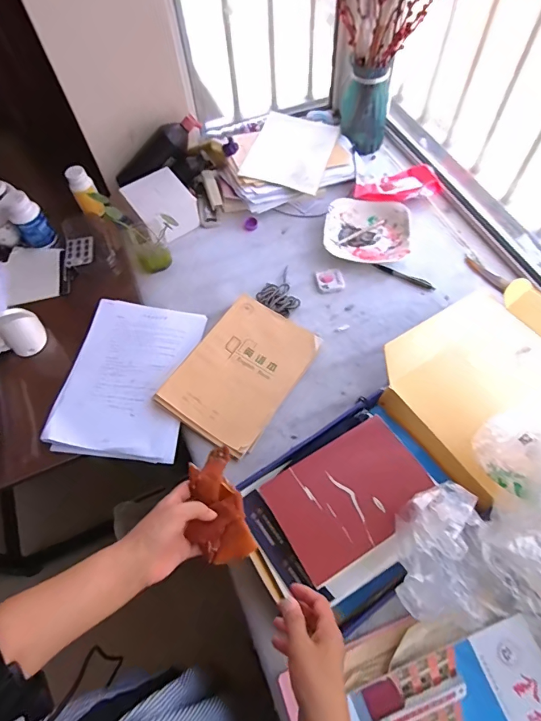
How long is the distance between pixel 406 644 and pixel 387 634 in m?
0.024

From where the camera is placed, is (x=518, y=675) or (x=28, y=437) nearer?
(x=518, y=675)

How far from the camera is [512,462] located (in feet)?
1.772

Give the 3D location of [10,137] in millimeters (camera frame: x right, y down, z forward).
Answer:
(-807, -692, 1299)

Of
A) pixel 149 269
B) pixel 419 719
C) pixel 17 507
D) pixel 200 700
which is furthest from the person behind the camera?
pixel 17 507

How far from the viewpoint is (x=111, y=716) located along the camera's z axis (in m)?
0.445

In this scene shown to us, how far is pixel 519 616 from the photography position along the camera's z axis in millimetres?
539

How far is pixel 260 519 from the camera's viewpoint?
60.0cm

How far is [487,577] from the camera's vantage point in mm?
540

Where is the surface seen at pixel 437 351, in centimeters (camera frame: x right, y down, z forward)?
(27.0, -1.4, 67.5)

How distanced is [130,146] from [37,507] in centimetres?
97.2

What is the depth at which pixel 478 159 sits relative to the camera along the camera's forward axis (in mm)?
920

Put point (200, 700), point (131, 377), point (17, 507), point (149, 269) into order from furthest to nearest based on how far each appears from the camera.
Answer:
point (17, 507), point (149, 269), point (131, 377), point (200, 700)

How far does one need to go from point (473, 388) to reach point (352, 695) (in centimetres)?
44.9

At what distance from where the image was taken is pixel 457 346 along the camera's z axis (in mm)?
674

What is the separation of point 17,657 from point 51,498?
0.928 meters

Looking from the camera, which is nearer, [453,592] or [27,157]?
[453,592]

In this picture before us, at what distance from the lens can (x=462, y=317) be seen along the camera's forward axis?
708 millimetres

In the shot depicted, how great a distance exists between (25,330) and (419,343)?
70.0cm

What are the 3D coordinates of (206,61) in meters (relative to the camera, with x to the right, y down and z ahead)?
(-0.158, -0.739, 1.033)

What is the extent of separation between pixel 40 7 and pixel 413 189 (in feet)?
2.576

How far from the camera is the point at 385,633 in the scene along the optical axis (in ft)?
1.813

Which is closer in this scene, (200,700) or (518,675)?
(518,675)
